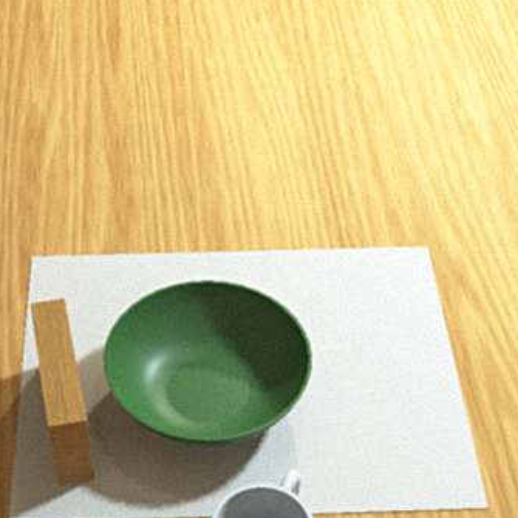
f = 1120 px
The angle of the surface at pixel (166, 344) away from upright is 53°.
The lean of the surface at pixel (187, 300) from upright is 28°.
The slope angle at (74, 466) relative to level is 90°.
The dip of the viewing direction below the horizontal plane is 45°.
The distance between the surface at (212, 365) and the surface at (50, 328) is 15.4 cm.
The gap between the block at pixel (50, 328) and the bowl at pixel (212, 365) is 2.2 cm.
